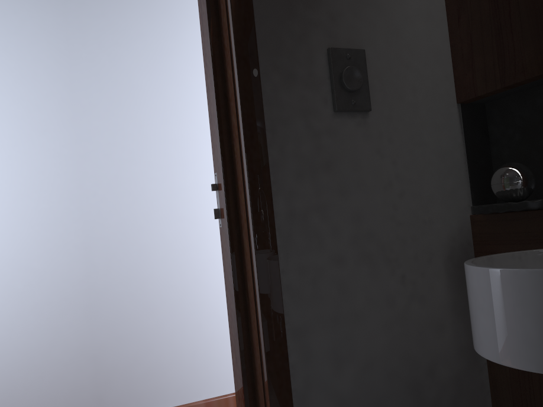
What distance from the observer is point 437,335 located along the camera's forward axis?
4.61ft

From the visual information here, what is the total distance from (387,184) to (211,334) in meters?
1.70

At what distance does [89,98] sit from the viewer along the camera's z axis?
2.61 meters

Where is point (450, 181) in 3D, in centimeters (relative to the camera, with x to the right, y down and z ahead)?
(50, -6, 147)

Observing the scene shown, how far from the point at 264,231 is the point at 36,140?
1728 mm

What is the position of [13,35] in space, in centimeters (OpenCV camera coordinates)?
(-123, -80, 249)

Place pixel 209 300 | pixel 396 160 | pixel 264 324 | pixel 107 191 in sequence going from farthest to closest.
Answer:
pixel 209 300
pixel 107 191
pixel 396 160
pixel 264 324

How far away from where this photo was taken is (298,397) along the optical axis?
1221 millimetres

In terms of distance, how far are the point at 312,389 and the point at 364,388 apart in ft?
0.48

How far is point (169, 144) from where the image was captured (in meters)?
2.76

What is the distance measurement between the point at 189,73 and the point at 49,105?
742mm

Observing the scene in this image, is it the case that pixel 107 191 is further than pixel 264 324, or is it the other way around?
pixel 107 191

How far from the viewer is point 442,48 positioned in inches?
58.9

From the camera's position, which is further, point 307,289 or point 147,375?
point 147,375

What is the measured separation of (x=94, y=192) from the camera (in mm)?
2586

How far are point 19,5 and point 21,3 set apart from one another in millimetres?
13

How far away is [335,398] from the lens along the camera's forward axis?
1.26 m

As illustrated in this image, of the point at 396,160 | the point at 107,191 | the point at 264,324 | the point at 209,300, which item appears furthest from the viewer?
the point at 209,300

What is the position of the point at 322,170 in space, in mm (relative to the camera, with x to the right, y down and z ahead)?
(126, -82, 1298)

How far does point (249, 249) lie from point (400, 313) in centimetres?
44

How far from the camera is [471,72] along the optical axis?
144cm

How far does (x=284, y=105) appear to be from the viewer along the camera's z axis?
49.9 inches

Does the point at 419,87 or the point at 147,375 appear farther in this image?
the point at 147,375
